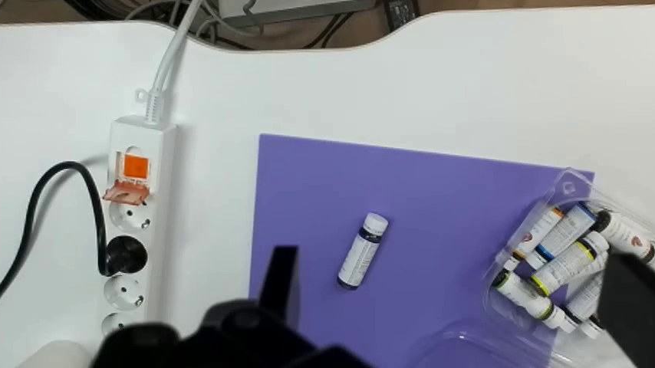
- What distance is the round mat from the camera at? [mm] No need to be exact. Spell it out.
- round mat not found
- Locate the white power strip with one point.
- (x=161, y=149)
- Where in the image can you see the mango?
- not in frame
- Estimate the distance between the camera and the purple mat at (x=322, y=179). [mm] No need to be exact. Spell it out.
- five hundred forty-eight millimetres
